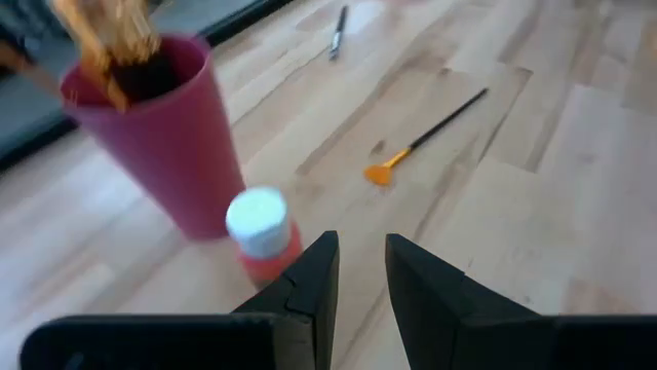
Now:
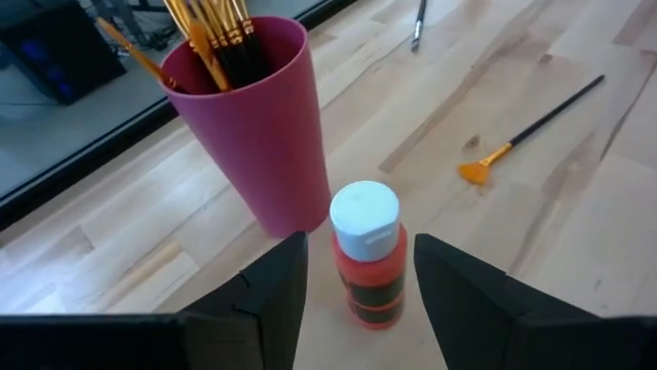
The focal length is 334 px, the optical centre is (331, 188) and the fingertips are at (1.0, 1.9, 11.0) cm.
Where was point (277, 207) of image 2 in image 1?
[193, 213]
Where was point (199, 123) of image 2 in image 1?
[105, 140]
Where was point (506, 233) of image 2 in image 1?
[402, 226]
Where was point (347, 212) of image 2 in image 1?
[243, 217]
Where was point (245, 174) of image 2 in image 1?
[159, 185]
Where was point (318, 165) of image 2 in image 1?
[233, 174]
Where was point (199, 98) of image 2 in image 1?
[100, 118]
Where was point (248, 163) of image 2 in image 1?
[158, 175]
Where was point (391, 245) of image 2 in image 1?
[283, 243]
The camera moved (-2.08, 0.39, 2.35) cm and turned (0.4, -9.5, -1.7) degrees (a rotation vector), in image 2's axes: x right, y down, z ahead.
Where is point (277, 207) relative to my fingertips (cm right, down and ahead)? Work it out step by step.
Same point in image 1: (193, 213)
Lens distortion: small
With the camera's turn undone = (193, 213) rotated by (-0.4, 9.5, 1.7) degrees = (253, 211)
Disparity in x = 253 - 277 = -24 px
Pixels from centre = 253 - 331 = -78 px
Depth = (focal length · move right - pixels from centre · move ahead) / disparity = (334 · (-2.08) - (-78) · 2.35) / (-24) = (-694.72 - (-183.3)) / (-24) = -511.42 / (-24) = 21.3 cm
Right of the camera = (x - centre x) · depth / focal length = (277 - 331) · 21.3 / 334 = -3.4 cm
Down from the camera = (y - centre y) · depth / focal length = (207 - 188) · 21.3 / 334 = 1.2 cm
Offset = (right, down, depth) - fingertips = (-3.4, 1.2, 21.3) - (1.0, 1.9, 11.0) = (-4.4, -0.7, 10.3) cm
Is that point where the fingertips would close? no
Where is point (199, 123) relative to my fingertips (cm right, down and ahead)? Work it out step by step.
Same point in image 1: (105, 140)
Lens distortion: small, but there's too little parallax to triangulate reliably
Estimated depth ≈ 15.7 cm
Right of the camera = (x - centre x) · depth / focal length = (199 - 331) · 15.7 / 334 = -6.2 cm
Down from the camera = (y - centre y) · depth / focal length = (123 - 188) · 15.7 / 334 = -3.1 cm
Offset = (right, down, depth) - fingertips = (-6.2, -3.1, 15.7) - (1.0, 1.9, 11.0) = (-7.2, -5.0, 4.7) cm
Is that point where the fingertips would close? no
